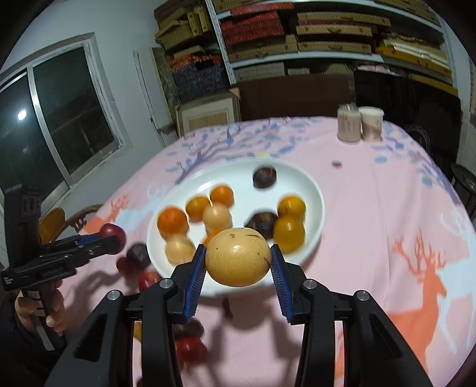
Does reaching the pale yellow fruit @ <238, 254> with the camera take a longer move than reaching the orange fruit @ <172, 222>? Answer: no
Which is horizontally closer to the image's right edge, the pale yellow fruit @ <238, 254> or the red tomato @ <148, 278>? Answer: the pale yellow fruit
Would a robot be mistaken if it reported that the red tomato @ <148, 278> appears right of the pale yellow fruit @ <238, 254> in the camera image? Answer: yes
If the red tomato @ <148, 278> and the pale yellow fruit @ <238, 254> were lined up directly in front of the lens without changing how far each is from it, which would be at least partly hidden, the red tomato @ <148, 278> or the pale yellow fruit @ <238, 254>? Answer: the red tomato
